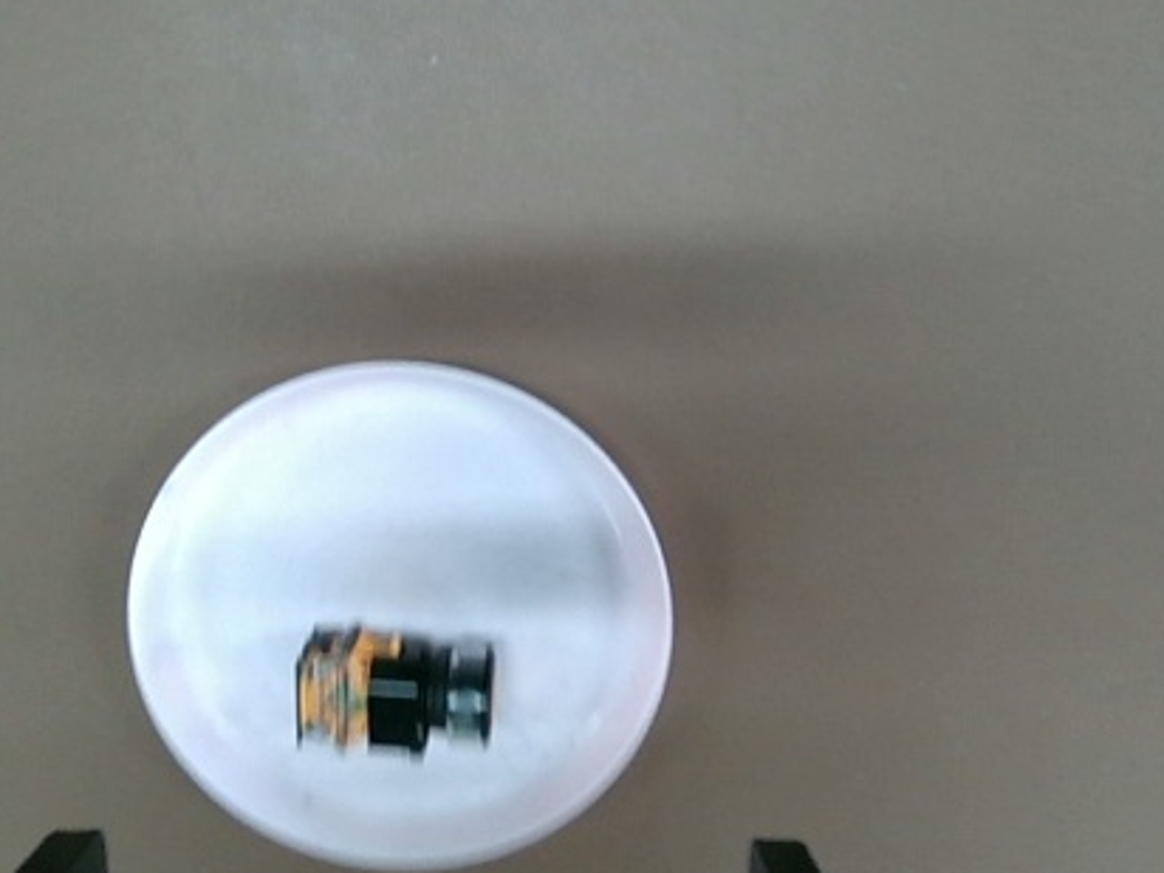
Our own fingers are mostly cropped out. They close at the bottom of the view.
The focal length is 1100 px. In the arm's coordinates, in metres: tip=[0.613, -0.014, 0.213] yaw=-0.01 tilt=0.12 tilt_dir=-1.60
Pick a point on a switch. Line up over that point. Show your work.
Switch: pixel (394, 693)
Going straight down, the gripper lands at: (472, 490)
Gap right in the picture ≈ -0.026 m
Gap up in the picture ≈ -0.062 m
Picture right, in the arm's axes = (cos(yaw), sin(yaw)) = (cos(-0.01), sin(-0.01)) = (1.000, -0.010)
Picture up, in the arm's axes = (-sin(yaw), cos(yaw)) = (0.010, 1.000)
Move = gap right · picture right + gap up · picture up = -0.026 · (1.000, -0.010) + (-0.062) · (0.010, 1.000) = (-0.027, -0.062) m
Target = tip + move = (0.613, -0.014) + (-0.027, -0.062) = (0.586, -0.076) m
Distance to move = √((-0.027)² + (-0.062)²) = 0.068 m
Lined up to begin with (within 0.02 m)? 0.068 ≥ 0.02, so no
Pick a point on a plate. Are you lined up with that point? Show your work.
Plate: pixel (416, 478)
Going straight down, the gripper lands at: (472, 490)
Gap right in the picture ≈ -0.019 m
Gap up in the picture ≈ 0.005 m
Picture right, in the arm's axes = (cos(yaw), sin(yaw)) = (cos(-0.01), sin(-0.01)) = (1.000, -0.010)
Picture up, in the arm's axes = (-sin(yaw), cos(yaw)) = (0.010, 1.000)
Move = gap right · picture right + gap up · picture up = -0.019 · (1.000, -0.010) + 0.005 · (0.010, 1.000) = (-0.019, 0.005) m
Target = tip + move = (0.613, -0.014) + (-0.019, 0.005) = (0.594, -0.009) m
Distance to move = √((-0.019)² + 0.005²) = 0.01965 m
Lined up (within 0.02 m)? 0.01965 < 0.02, so yes
